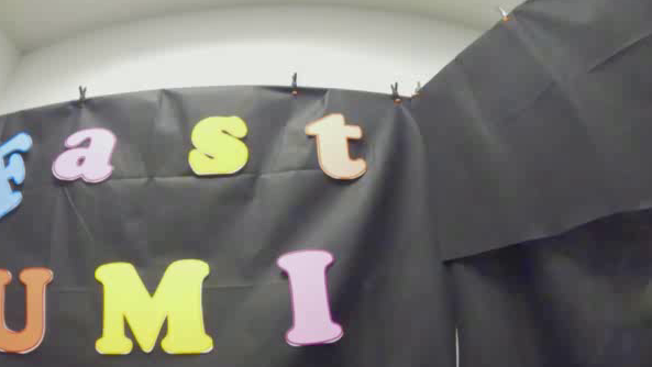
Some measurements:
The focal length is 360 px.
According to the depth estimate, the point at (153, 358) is 78.0 cm from the camera.
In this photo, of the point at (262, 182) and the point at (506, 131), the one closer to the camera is the point at (506, 131).
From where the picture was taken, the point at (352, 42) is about 176.0 cm away.
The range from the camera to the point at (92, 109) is 112.4 cm.
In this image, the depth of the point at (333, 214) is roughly 108.3 cm.
